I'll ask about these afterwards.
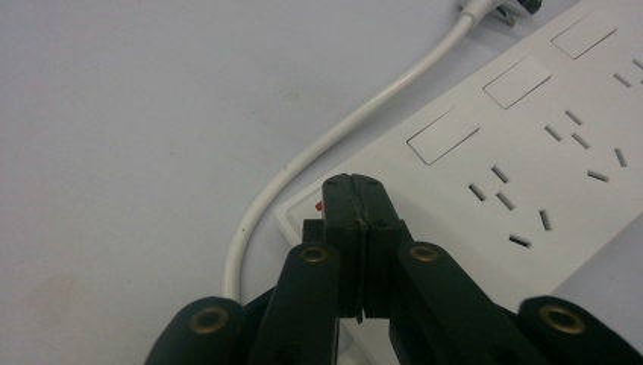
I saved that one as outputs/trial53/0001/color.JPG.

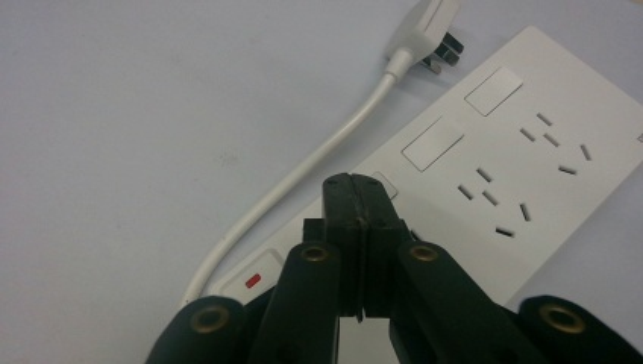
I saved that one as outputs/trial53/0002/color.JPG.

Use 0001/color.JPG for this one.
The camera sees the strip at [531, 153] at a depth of 13.2 cm.
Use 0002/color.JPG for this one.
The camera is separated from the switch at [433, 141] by 15.4 cm.
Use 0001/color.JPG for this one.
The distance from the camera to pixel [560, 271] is 11.6 cm.
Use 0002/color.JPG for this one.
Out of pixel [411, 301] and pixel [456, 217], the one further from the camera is pixel [456, 217].
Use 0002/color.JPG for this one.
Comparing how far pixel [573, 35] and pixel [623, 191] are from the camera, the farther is pixel [573, 35].
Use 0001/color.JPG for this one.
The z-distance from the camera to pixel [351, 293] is 7.4 cm.
